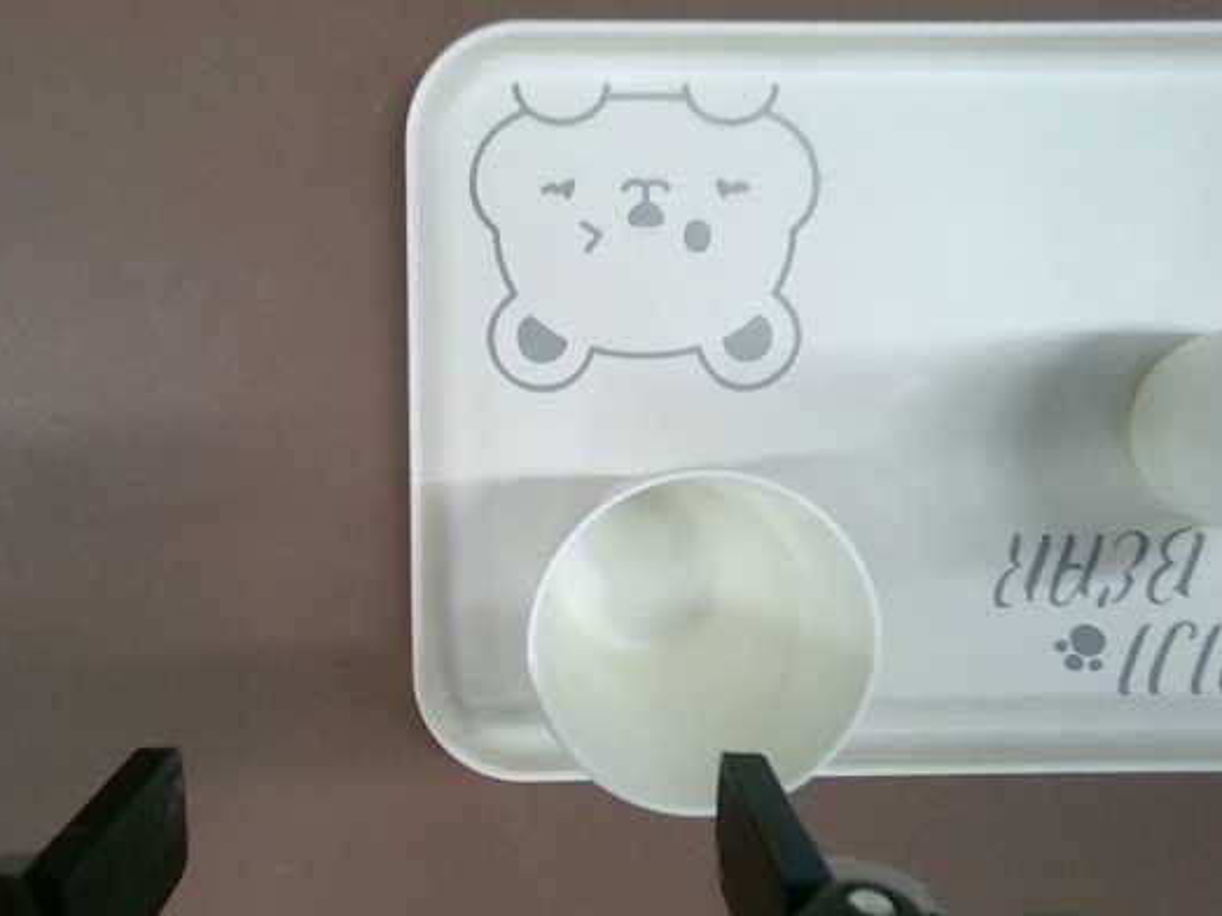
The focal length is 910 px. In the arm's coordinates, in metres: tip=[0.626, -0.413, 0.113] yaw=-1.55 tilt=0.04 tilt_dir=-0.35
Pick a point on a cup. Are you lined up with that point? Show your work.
Cup: pixel (1188, 424)
Going straight down, the gripper lands at: (469, 645)
Gap right in the picture: about 0.206 m
Gap up in the picture: about 0.063 m
Picture right, in the arm's axes = (cos(yaw), sin(yaw)) = (cos(-1.55), sin(-1.55)) = (0.021, -1.000)
Picture up, in the arm's axes = (-sin(yaw), cos(yaw)) = (1.000, 0.021)
Move = gap right * picture right + gap up * picture up = 0.206 * (0.021, -1.000) + 0.063 * (1.000, 0.021) = (0.067, -0.205) m
Target = tip + move = (0.626, -0.413) + (0.067, -0.205) = (0.693, -0.618) m
Distance to move = sqrt(0.067^2 + (-0.205)^2) = 0.216 m
Lined up (within 0.02 m)? 0.216 >= 0.02, so no
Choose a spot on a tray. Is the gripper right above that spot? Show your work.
Tray: pixel (877, 267)
Going straight down, the gripper lands at: (469, 645)
Gap right in the picture: about 0.126 m
Gap up in the picture: about 0.112 m
Picture right, in the arm's axes = (cos(yaw), sin(yaw)) = (cos(-1.55), sin(-1.55)) = (0.021, -1.000)
Picture up, in the arm's axes = (-sin(yaw), cos(yaw)) = (1.000, 0.021)
Move = gap right * picture right + gap up * picture up = 0.126 * (0.021, -1.000) + 0.112 * (1.000, 0.021) = (0.115, -0.124) m
Target = tip + move = (0.626, -0.413) + (0.115, -0.124) = (0.741, -0.537) m
Distance to move = sqrt(0.115^2 + (-0.124)^2) = 0.169 m
Lined up (within 0.02 m)? 0.169 >= 0.02, so no
